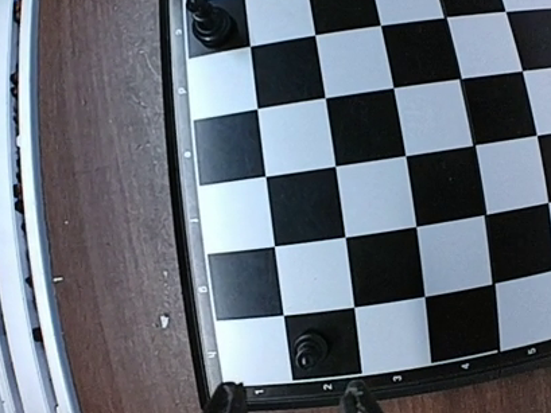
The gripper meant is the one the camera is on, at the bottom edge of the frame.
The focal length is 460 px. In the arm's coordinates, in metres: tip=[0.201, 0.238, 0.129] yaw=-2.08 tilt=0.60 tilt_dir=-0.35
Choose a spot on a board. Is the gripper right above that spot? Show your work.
Board: pixel (385, 147)
Where the gripper would land: (317, 321)
Gap right in the picture ≈ 0.033 m
Gap up in the picture ≈ 0.077 m
Picture right, in the arm's axes = (cos(yaw), sin(yaw)) = (cos(-2.08), sin(-2.08)) = (-0.487, -0.873)
Picture up, in the arm's axes = (-sin(yaw), cos(yaw)) = (0.873, -0.487)
Move = gap right × picture right + gap up × picture up = 0.033 × (-0.487, -0.873) + 0.077 × (0.873, -0.487) = (0.051, -0.066) m
Target = tip + move = (0.201, 0.238) + (0.051, -0.066) = (0.252, 0.172) m
Distance to move = √(0.051² + (-0.066)²) = 0.083 m
Lined up (within 0.02 m)? 0.083 ≥ 0.02, so no
